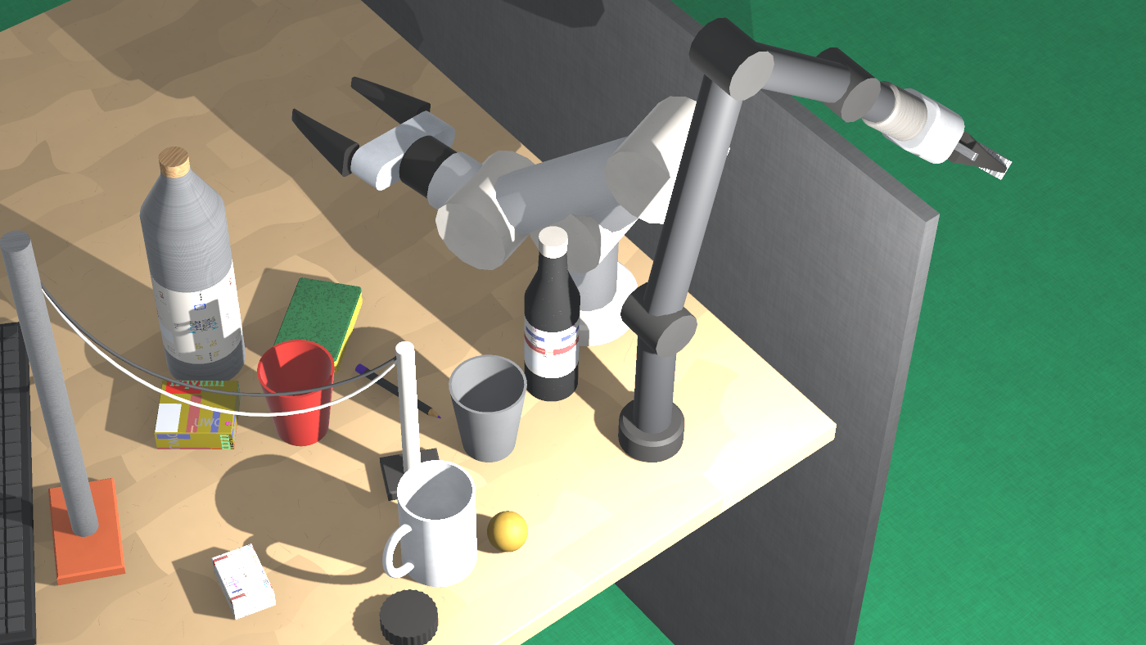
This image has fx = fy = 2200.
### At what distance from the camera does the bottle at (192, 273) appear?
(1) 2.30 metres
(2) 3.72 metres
1

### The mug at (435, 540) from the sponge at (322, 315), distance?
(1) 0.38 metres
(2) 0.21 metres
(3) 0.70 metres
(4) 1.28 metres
1

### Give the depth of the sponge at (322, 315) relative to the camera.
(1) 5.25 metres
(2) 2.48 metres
2

